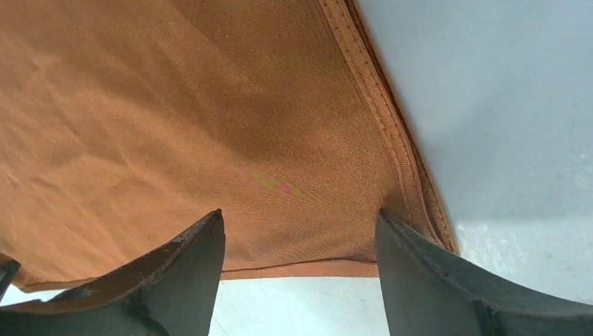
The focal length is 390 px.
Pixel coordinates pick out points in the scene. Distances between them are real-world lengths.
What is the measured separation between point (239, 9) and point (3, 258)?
1.497 ft

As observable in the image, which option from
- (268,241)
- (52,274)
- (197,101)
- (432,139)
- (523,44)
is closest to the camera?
(523,44)

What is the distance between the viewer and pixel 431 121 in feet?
0.402

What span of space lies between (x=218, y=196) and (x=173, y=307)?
0.104 meters

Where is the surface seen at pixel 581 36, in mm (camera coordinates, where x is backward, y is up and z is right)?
(-93, 32, 71)

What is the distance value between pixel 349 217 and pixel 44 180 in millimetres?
233

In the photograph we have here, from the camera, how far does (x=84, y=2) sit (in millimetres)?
165

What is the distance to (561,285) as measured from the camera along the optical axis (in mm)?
131

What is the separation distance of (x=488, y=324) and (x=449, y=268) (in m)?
0.030

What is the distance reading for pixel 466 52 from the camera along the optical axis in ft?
0.352

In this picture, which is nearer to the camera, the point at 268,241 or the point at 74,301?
the point at 74,301

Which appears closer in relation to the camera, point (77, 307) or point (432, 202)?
point (77, 307)

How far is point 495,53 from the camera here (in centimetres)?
10.4

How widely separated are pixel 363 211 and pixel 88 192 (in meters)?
0.193

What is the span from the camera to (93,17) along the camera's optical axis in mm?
167

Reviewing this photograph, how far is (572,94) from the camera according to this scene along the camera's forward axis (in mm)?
100

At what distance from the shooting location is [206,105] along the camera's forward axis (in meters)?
0.164

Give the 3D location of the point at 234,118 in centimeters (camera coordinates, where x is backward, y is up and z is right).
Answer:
(-16.0, 2.1, -2.5)

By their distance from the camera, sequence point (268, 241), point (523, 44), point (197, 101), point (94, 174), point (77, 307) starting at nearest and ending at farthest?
point (77, 307) → point (523, 44) → point (197, 101) → point (268, 241) → point (94, 174)

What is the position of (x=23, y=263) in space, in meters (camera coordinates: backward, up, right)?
(-0.408, -0.101, -0.290)

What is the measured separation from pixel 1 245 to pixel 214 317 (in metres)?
0.295

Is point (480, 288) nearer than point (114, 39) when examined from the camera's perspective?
Yes

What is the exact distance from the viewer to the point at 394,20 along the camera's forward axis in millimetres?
111
